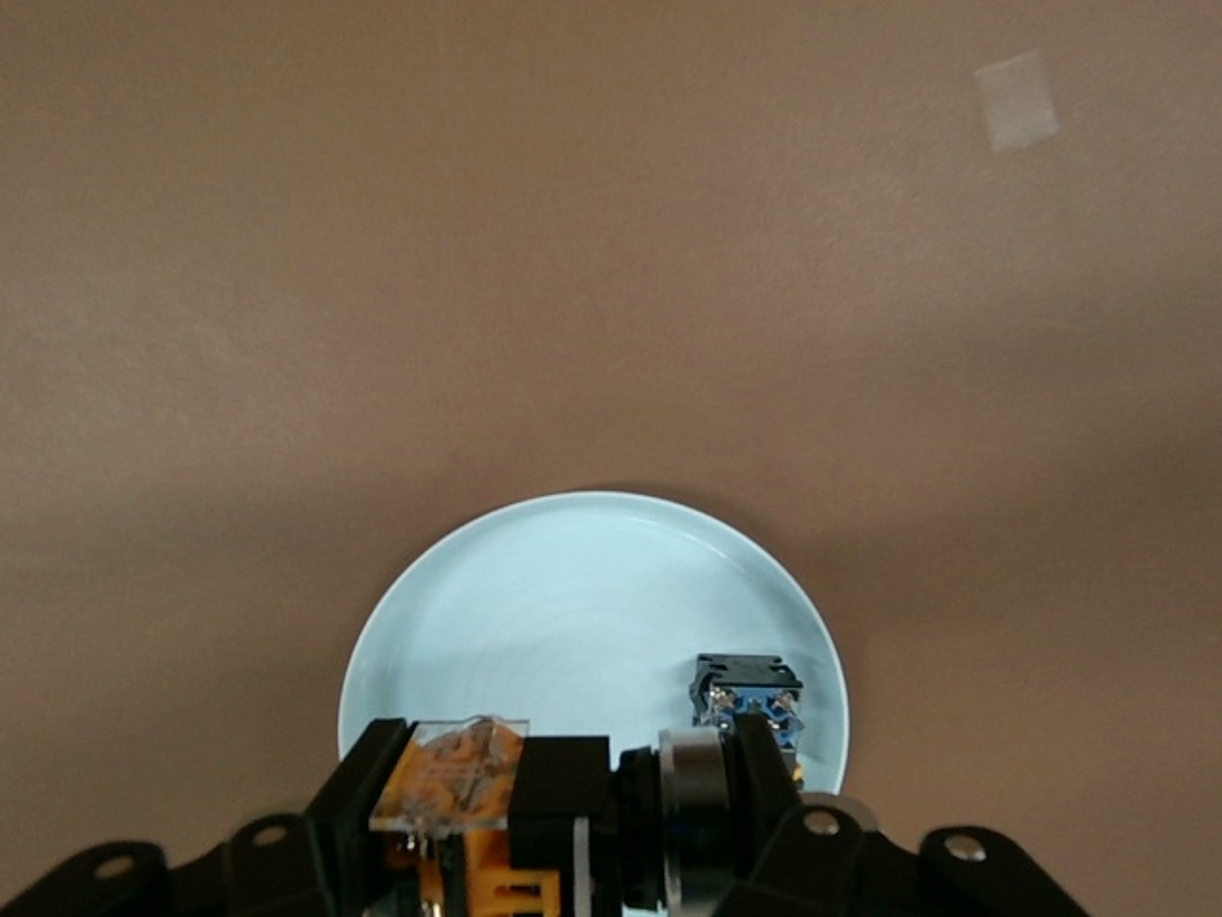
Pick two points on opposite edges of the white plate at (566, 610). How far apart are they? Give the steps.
Physical span ≈ 16.5 cm
Edges: (372, 613), (833, 650)
Apparent span = √((833 - 372)² + (650 - 613)²) = 462 px
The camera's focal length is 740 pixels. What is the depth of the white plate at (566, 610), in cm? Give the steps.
Distance = focal length · physical span / apparent span = 740 · 16.5 / 462 = 26.4 cm
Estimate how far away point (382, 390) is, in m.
0.27
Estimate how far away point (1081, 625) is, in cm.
28.8
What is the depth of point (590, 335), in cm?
26.6
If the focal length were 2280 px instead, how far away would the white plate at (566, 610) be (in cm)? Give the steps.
Distance = focal length · physical span / apparent span = 2280 · 16.5 / 462 = 81.4 cm
